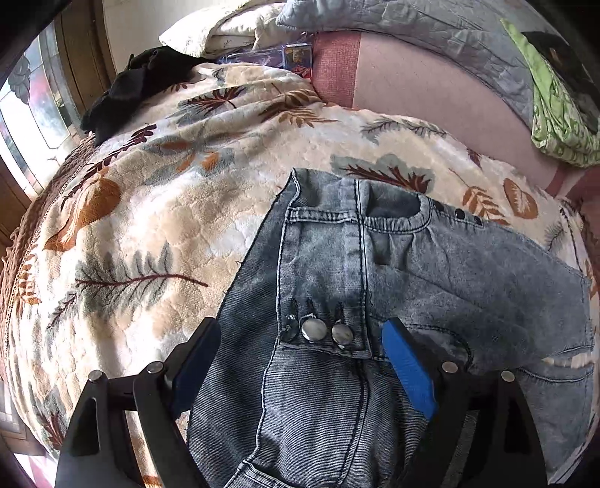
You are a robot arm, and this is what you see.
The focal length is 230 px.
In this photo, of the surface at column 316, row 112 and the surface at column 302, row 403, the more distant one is the surface at column 316, row 112.
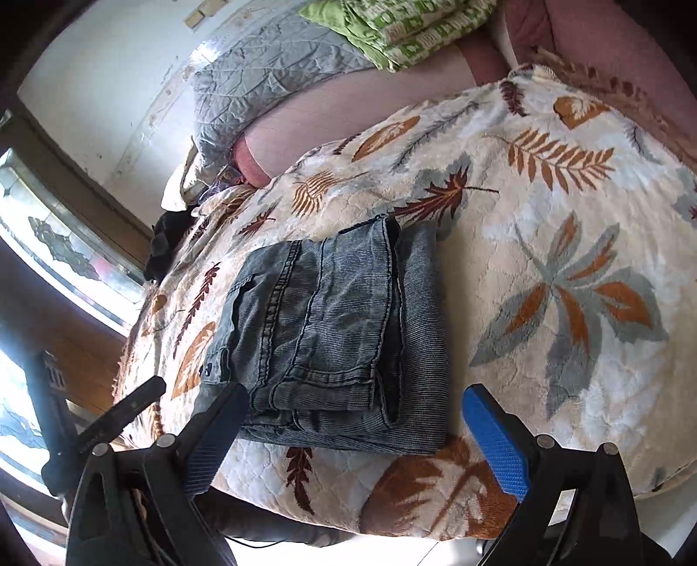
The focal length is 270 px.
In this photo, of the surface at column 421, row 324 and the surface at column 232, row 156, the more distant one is the surface at column 232, row 156.
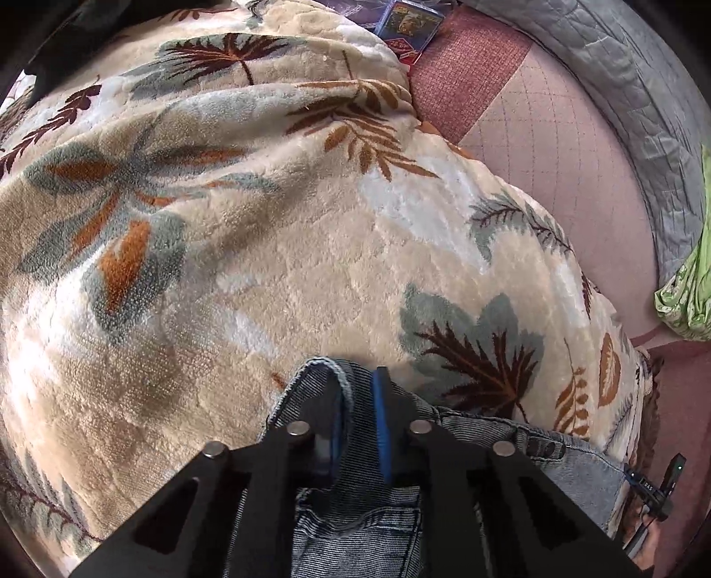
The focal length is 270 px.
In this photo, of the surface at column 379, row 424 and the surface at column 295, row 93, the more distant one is the surface at column 295, row 93.
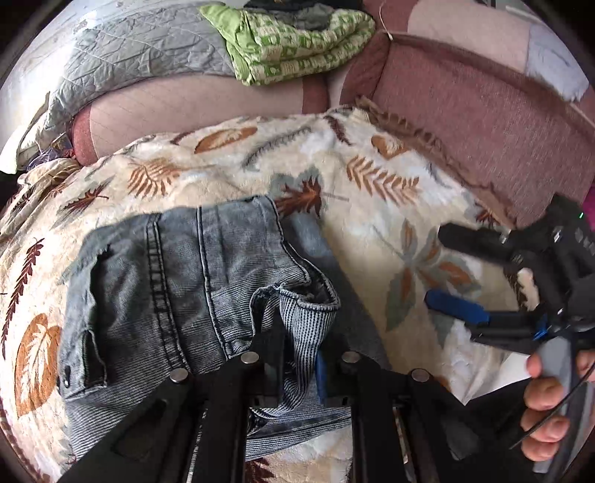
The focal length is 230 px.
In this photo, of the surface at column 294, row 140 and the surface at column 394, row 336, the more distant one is the surface at column 294, row 140.
